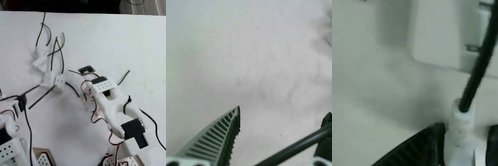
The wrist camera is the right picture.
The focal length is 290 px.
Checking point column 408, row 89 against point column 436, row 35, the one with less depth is point column 436, row 35.
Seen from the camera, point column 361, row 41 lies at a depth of 10.6 cm.
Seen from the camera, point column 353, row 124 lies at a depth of 12.5 cm.
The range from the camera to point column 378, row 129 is 12.4 cm.
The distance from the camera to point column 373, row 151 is 13.1 cm.
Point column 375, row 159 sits 13.3 cm from the camera.
